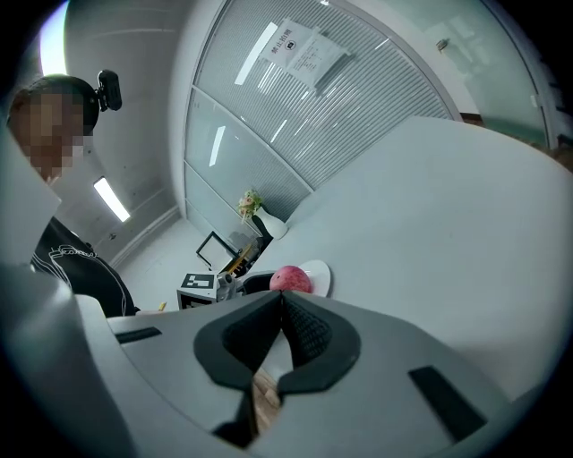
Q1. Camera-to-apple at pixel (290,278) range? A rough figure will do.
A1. 217 mm

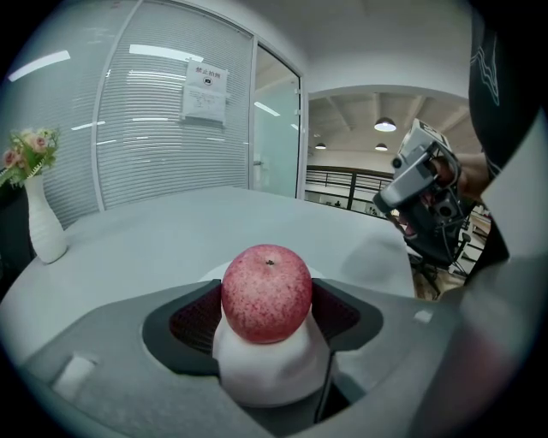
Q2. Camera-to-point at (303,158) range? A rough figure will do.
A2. 1781 mm

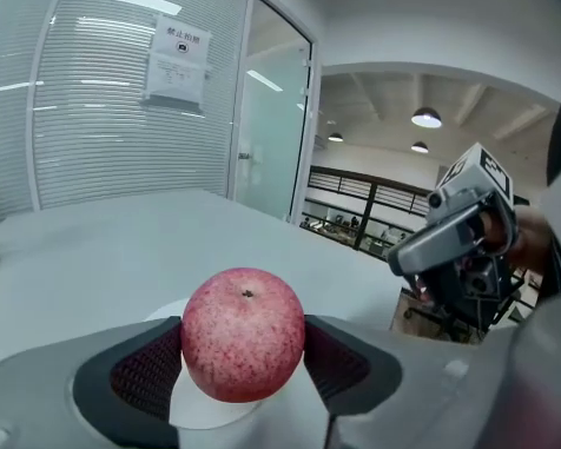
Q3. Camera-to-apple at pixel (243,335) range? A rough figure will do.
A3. 64 mm

